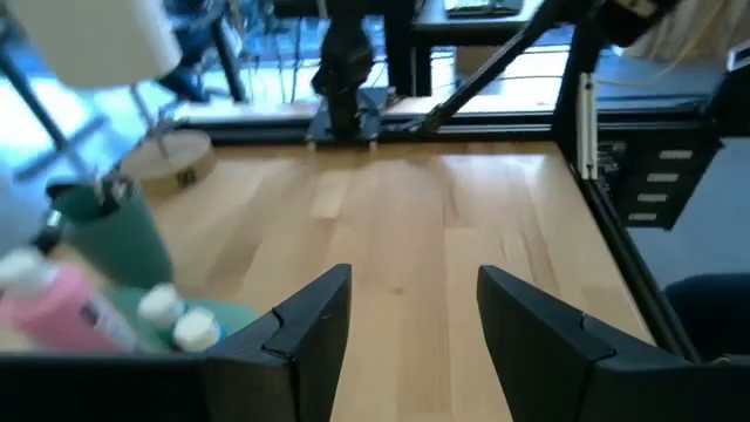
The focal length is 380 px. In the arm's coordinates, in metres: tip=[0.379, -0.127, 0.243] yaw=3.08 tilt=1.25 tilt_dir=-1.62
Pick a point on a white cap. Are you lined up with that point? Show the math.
White cap: pixel (196, 333)
Where the gripper would land if it went straight down: below the picture
Offset right in the picture ≈ -0.149 m
Offset up in the picture ≈ 0.088 m
Picture right, in the arm's axes = (cos(yaw), sin(yaw)) = (cos(3.08), sin(3.08)) = (-0.998, 0.062)
Picture up, in the arm's axes = (-sin(yaw), cos(yaw)) = (-0.062, -0.998)
Move = offset right × picture right + offset up × picture up = -0.149 × (-0.998, 0.062) + 0.088 × (-0.062, -0.998) = (0.143, -0.097) m
Goal = tip + move = (0.379, -0.127) + (0.143, -0.097) = (0.522, -0.224) m
Length of the move = √(0.143² + (-0.097)²) = 0.173 m
Lined up (within 0.02 m)? 0.173 ≥ 0.02, so no
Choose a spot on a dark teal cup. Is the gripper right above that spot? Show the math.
Dark teal cup: pixel (115, 239)
Where the gripper would land if it went straight down: below the picture
Offset right in the picture ≈ -0.273 m
Offset up in the picture ≈ 0.197 m
Picture right, in the arm's axes = (cos(yaw), sin(yaw)) = (cos(3.08), sin(3.08)) = (-0.998, 0.062)
Picture up, in the arm's axes = (-sin(yaw), cos(yaw)) = (-0.062, -0.998)
Move = offset right × picture right + offset up × picture up = -0.273 × (-0.998, 0.062) + 0.197 × (-0.062, -0.998) = (0.260, -0.214) m
Goal = tip + move = (0.379, -0.127) + (0.260, -0.214) = (0.639, -0.341) m
Length of the move = √(0.260² + (-0.214)²) = 0.337 m
Lined up (within 0.02 m)? 0.337 ≥ 0.02, so no
